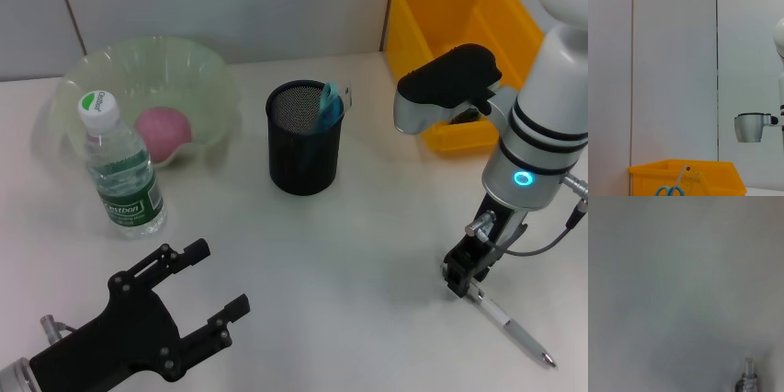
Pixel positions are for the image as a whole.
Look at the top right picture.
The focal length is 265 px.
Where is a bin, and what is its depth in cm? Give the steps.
Pixel: (715, 184)
Edges: (632, 183), (744, 186)
Size in the image = √((744 - 632)² + (186 - 183)²) = 112 px
True size ≈ 24.0 cm
Distance = focal length · true size / size in the image = 265 · 24.0 / 112 = 56.8 cm
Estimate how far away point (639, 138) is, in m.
0.60
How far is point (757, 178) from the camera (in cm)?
87.9
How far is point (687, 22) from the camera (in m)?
0.79
